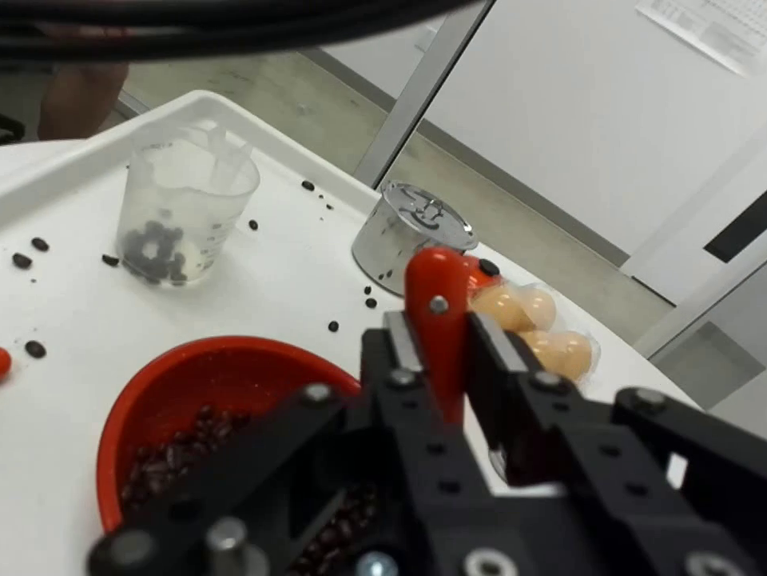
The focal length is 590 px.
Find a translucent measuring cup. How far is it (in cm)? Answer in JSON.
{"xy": [188, 212], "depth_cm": 34.9}
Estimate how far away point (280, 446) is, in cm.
10.4
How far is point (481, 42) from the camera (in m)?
2.76
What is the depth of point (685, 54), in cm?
248.2
